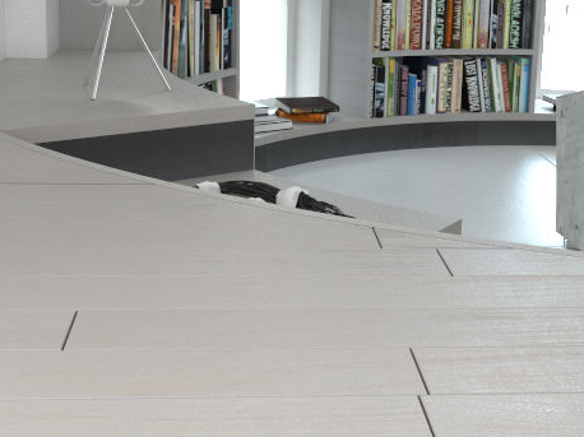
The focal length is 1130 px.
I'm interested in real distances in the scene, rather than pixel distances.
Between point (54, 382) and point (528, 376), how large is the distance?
1.69 ft

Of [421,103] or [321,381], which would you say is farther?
[421,103]

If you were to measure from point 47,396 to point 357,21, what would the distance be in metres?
4.53

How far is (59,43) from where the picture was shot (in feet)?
12.8

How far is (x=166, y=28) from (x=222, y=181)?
1.61 meters

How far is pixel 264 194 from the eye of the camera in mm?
2626

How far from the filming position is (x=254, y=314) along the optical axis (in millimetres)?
1432

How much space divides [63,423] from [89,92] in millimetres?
2004

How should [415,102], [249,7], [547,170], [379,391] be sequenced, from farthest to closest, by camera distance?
1. [249,7]
2. [415,102]
3. [547,170]
4. [379,391]

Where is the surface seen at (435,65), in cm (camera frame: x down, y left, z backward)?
(-79, -74, -575)

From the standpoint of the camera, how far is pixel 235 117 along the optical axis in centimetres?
289

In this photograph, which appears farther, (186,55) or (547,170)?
(547,170)

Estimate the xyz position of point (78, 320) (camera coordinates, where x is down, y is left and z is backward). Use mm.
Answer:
(123, 260, -1403)

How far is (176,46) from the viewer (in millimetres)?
4403

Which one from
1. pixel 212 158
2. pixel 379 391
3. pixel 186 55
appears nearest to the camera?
pixel 379 391

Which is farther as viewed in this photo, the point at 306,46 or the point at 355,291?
the point at 306,46

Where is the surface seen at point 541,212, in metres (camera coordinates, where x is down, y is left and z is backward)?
(-0.03, -1.02, -4.61)

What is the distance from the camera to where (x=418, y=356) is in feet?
4.29

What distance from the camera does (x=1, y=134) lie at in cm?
247

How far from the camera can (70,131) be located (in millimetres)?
2620

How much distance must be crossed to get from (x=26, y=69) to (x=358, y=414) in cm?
250

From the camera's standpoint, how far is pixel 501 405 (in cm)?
118

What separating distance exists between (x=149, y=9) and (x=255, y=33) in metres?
23.2
